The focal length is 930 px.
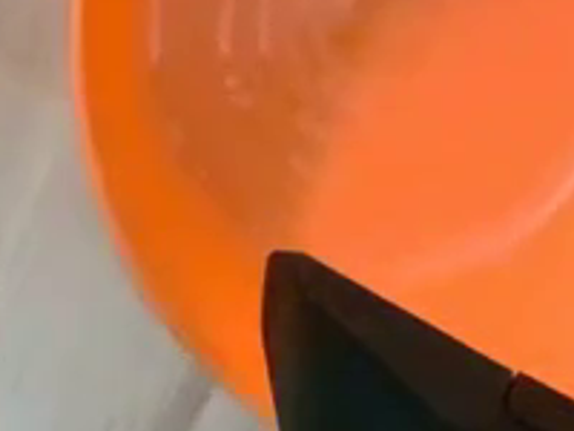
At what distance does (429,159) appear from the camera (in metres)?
0.17

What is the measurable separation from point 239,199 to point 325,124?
1.9 cm

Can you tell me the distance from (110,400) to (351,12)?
79mm

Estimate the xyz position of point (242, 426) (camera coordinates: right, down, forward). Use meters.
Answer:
(-0.009, 0.038, 0.175)

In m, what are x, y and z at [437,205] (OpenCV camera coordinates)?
(0.025, -0.002, 0.173)

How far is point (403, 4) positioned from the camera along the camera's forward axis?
163mm

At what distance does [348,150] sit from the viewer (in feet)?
0.55

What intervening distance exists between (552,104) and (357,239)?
4.0 cm

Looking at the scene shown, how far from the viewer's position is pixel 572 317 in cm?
16.4

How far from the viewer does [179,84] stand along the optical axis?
154 millimetres

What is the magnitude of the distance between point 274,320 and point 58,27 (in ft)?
0.22

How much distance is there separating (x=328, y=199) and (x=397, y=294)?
0.067 feet

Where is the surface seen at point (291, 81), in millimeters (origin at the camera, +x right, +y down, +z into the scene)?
(0, -23, 161)

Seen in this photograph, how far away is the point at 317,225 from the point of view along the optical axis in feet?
0.55

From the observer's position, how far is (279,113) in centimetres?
16.1

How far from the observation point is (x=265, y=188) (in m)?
0.16

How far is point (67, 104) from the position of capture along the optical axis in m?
0.15
